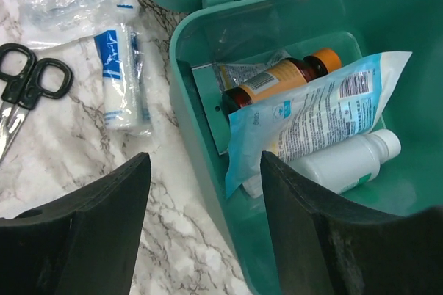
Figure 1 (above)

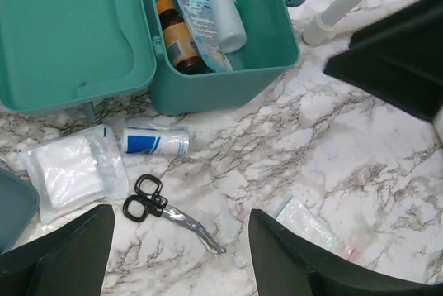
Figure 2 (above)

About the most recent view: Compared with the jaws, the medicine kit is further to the left in the image.
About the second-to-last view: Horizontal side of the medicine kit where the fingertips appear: left
